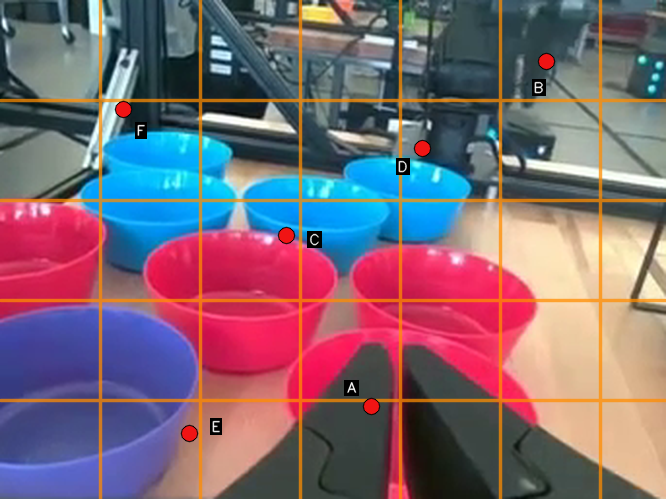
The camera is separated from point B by 508 mm.
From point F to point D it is 318 mm.
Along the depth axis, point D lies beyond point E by 374 mm.
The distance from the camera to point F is 656 mm.
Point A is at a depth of 78 mm.
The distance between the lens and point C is 445 mm.
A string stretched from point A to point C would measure 370 mm.
